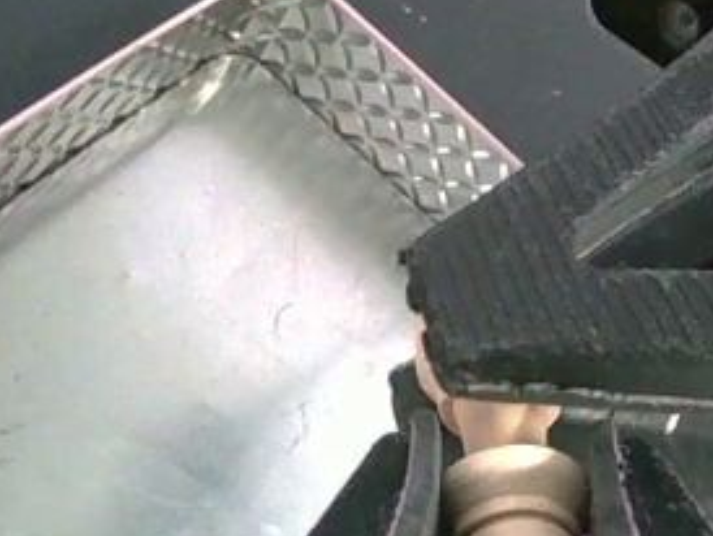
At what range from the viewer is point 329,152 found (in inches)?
12.82

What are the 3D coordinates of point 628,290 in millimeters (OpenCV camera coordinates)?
(25, 2, 92)

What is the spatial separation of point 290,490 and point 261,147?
103 millimetres

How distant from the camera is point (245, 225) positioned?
0.995ft

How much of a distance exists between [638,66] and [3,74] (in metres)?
0.251

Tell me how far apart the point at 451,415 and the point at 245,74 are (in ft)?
0.787

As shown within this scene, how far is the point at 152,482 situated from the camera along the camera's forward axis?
26.2 centimetres

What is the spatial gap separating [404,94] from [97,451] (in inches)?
4.98

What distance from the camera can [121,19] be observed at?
320 millimetres

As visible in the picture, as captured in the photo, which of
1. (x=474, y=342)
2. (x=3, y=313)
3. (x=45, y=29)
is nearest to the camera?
(x=474, y=342)

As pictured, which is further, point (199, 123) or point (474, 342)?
point (199, 123)

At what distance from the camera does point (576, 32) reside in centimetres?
41.0

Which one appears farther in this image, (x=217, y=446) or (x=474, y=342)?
(x=217, y=446)

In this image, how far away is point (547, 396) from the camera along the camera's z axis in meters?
0.095

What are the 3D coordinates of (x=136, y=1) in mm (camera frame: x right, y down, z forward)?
(-68, -84, 325)

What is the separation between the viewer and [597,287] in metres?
0.093

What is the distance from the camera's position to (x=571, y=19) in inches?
16.29

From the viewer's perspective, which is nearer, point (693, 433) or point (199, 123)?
point (693, 433)

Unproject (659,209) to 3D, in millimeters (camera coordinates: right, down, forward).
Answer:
(36, -7, 118)

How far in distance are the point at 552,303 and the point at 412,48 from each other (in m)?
0.287

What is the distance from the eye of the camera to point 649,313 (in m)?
0.090

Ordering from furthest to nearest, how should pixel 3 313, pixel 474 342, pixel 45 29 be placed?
pixel 45 29
pixel 3 313
pixel 474 342

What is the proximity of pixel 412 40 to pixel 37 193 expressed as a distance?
5.86 inches
